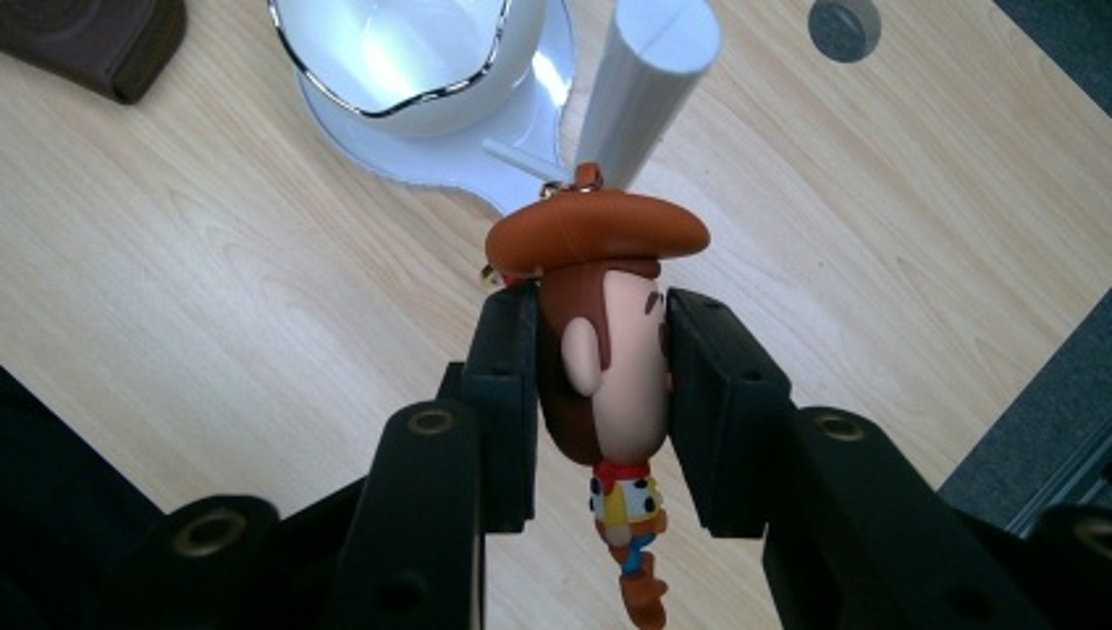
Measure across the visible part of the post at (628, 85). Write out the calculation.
Physical size ≈ 2.0 cm
Endpoints: (595, 76), (686, 101)
Apparent size = √((686 - 595)² + (101 - 76)²) = 94 px
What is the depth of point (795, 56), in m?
0.368
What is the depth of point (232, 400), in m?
0.339
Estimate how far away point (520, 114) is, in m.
0.346
